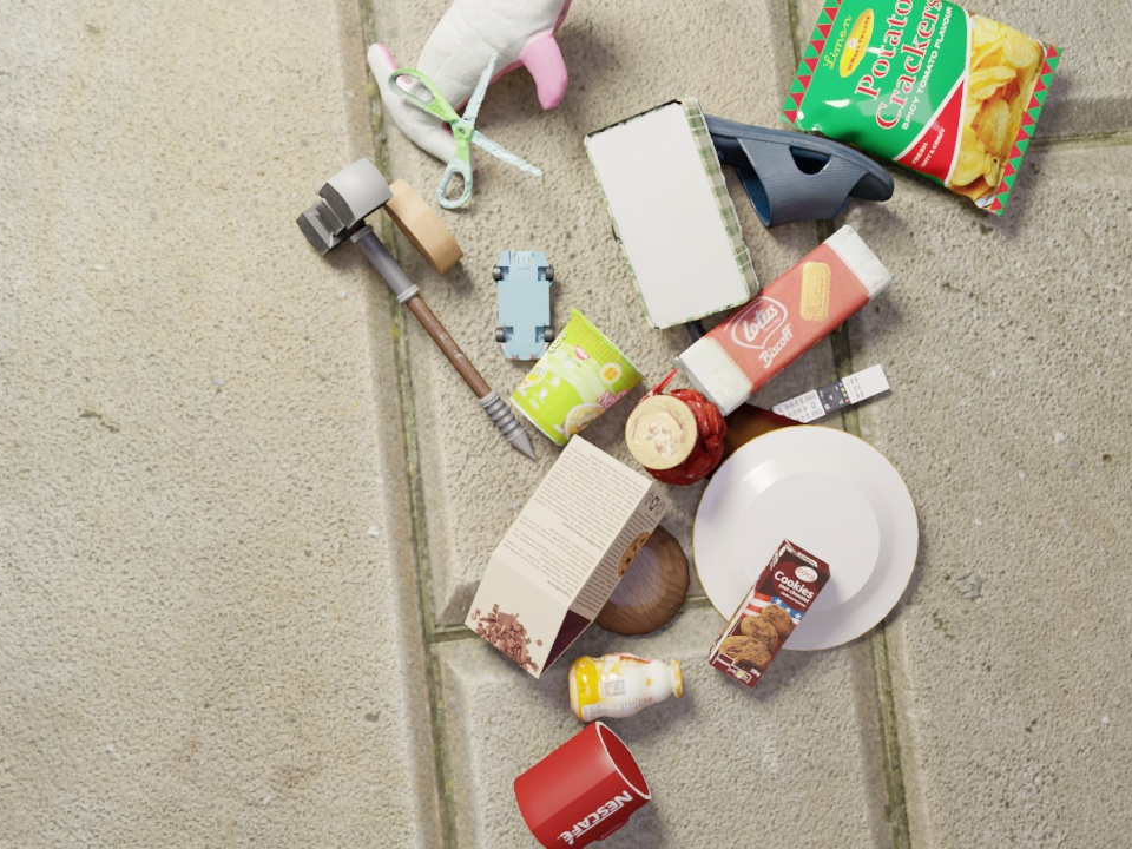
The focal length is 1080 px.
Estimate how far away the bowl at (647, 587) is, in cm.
106.9
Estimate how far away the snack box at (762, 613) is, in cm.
105.6
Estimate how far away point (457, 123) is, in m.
1.026
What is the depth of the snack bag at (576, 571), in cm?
102.5
